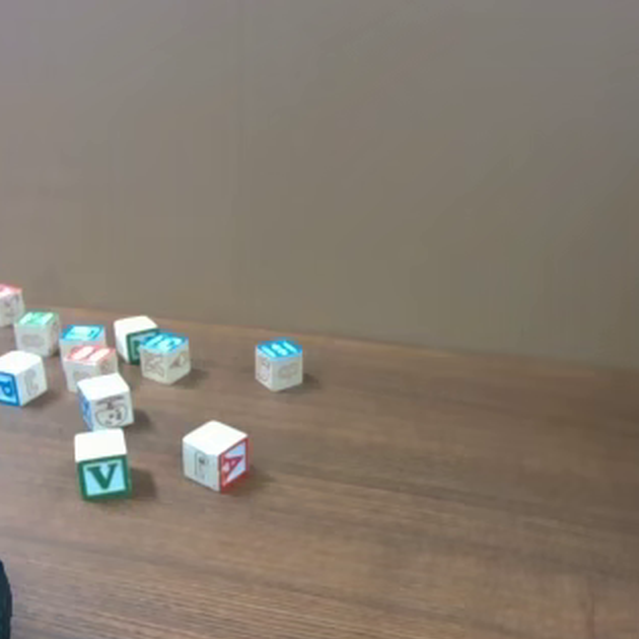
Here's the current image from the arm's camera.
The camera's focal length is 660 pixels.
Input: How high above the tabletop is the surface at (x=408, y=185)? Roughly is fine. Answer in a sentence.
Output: Its height is 6 inches.
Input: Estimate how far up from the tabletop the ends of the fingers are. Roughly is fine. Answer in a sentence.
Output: The tips are 7 inches up.
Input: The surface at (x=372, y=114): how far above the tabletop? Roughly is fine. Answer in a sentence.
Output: It's 8 inches up.
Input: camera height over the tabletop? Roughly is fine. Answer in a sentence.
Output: The camera is at 10 inches.
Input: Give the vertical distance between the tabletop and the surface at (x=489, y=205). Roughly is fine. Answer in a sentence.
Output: It's 5 inches up.
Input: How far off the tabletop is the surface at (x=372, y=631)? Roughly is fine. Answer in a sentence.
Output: It's 0 inches up.
